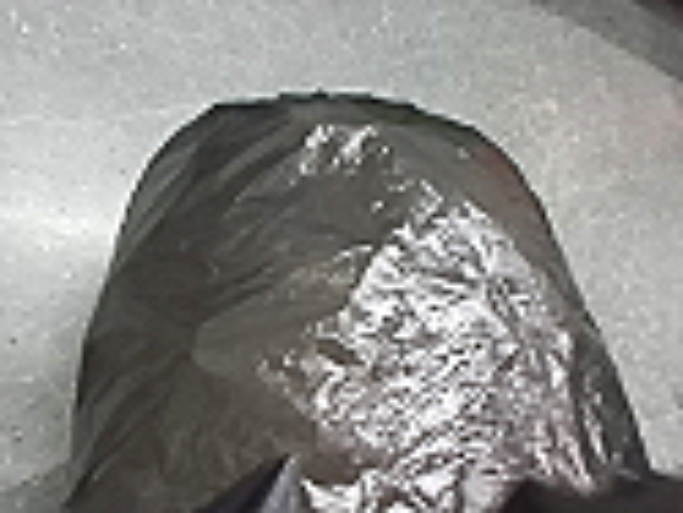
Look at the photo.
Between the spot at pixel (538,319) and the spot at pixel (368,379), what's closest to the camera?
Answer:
the spot at pixel (368,379)
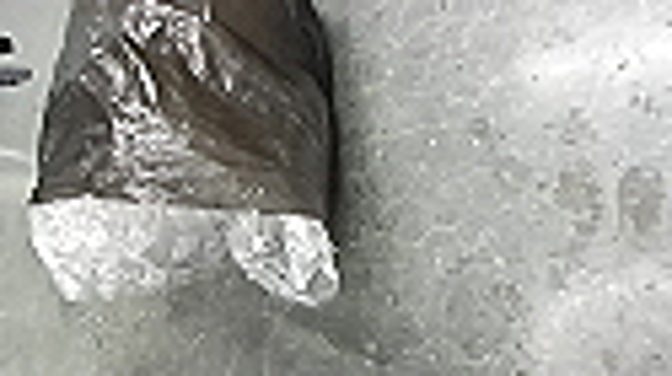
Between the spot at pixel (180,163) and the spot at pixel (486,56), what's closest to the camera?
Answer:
the spot at pixel (180,163)
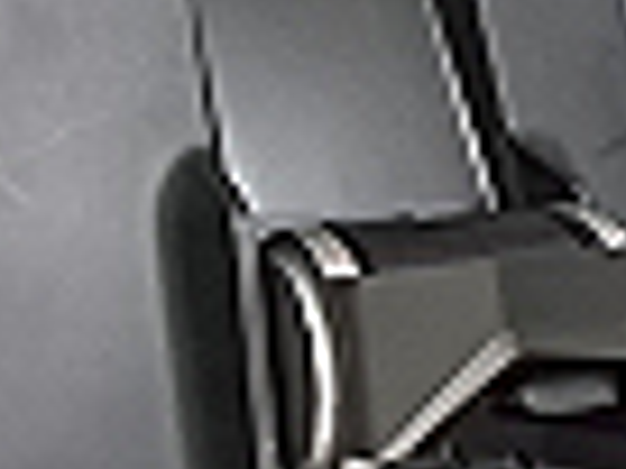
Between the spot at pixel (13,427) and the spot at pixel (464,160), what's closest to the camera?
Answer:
the spot at pixel (13,427)
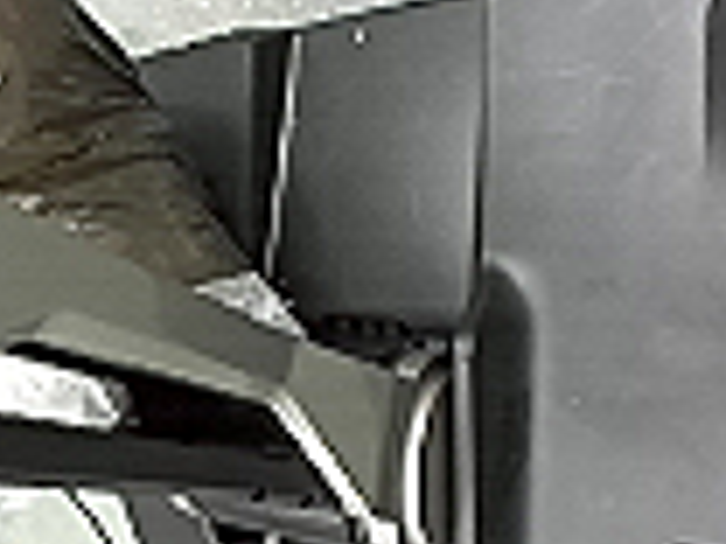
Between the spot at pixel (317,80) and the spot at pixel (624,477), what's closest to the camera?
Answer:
the spot at pixel (624,477)
